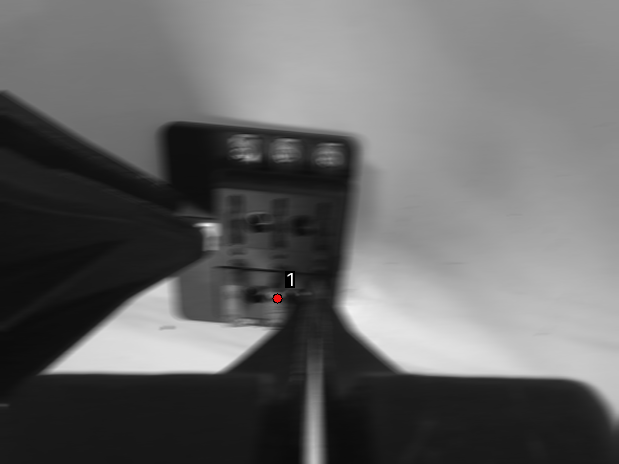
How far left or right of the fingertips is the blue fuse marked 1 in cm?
left: 1.1 centimetres
